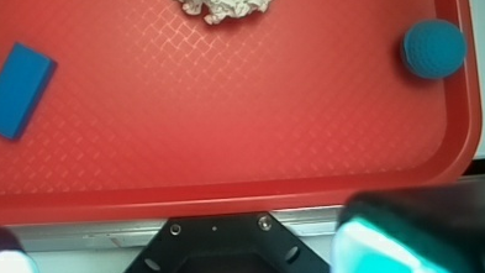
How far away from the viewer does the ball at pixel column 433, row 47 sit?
about 10.0 in
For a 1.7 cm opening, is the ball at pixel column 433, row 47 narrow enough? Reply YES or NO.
NO
